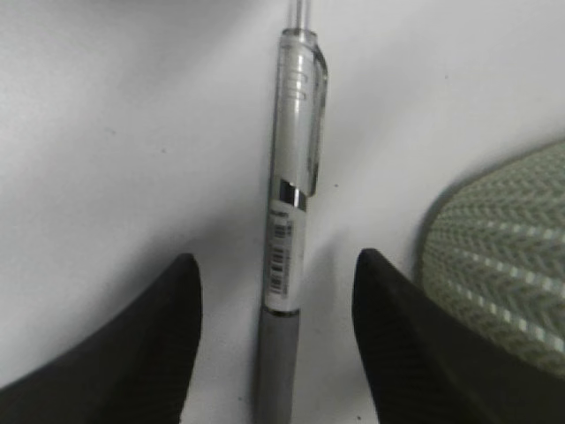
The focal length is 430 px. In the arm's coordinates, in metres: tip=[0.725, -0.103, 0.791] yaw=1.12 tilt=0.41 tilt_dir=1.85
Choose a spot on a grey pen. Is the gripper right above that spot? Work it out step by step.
Grey pen: pixel (292, 230)
Spot straight below the gripper: (268, 274)
Offset right in the picture ≈ 0.008 m
Offset up in the picture ≈ 0.014 m
Picture right, in the arm's axes = (cos(yaw), sin(yaw)) = (cos(1.12), sin(1.12)) = (0.436, 0.900)
Picture up, in the arm's axes = (-sin(yaw), cos(yaw)) = (-0.900, 0.436)
Move = offset right × picture right + offset up × picture up = 0.008 × (0.436, 0.900) + 0.014 × (-0.900, 0.436) = (-0.009, 0.013) m
Goal = tip + move = (0.725, -0.103) + (-0.009, 0.013) = (0.716, -0.090) m
Length of the move = √((-0.009)² + 0.013²) = 0.016 m
Lined up (within 0.02 m)? 0.016 < 0.02, so yes
